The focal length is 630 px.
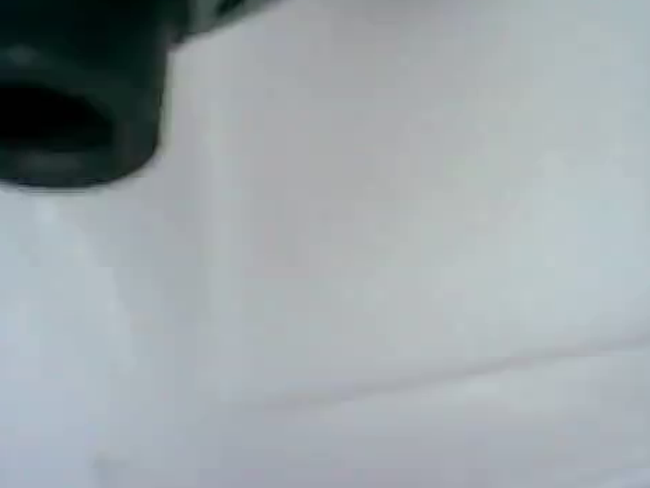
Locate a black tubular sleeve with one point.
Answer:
(37,102)

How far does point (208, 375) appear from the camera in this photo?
255mm

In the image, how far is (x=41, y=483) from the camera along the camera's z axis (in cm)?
26.4

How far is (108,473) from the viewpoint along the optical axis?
25.9 centimetres

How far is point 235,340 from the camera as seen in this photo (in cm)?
25.4

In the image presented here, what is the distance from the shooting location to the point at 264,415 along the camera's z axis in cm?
24.9

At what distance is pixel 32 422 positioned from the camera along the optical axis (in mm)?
268

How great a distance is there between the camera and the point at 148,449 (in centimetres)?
25.6

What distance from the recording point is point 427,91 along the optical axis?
0.250 meters

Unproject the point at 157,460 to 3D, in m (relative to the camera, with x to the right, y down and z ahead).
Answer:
(-0.067, 0.086, 0.255)
